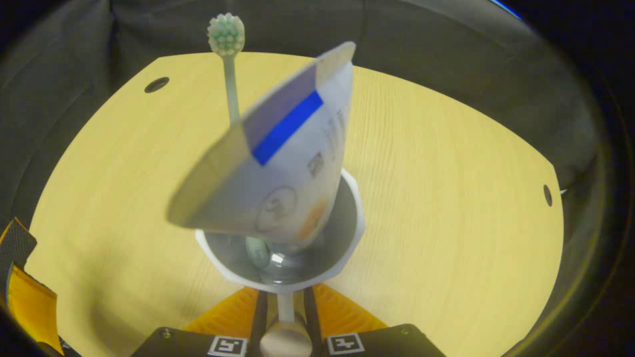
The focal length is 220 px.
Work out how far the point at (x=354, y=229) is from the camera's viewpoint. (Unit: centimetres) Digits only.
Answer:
9.4
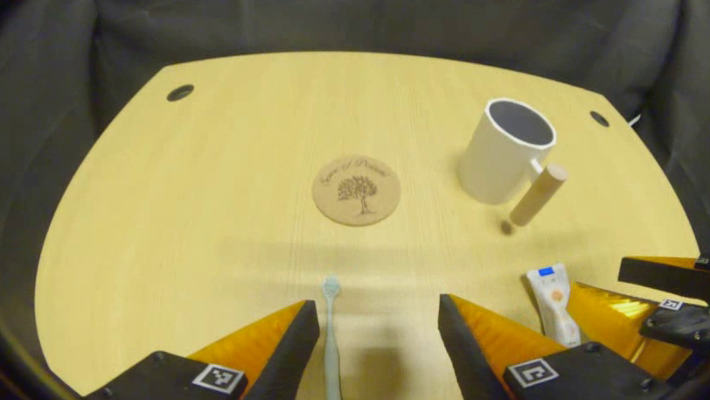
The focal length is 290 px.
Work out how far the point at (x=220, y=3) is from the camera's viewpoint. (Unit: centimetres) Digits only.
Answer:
46.0
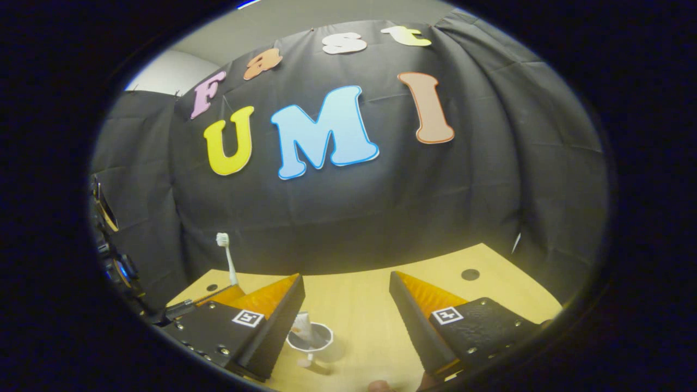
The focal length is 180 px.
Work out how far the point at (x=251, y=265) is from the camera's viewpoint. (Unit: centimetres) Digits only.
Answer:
63.2
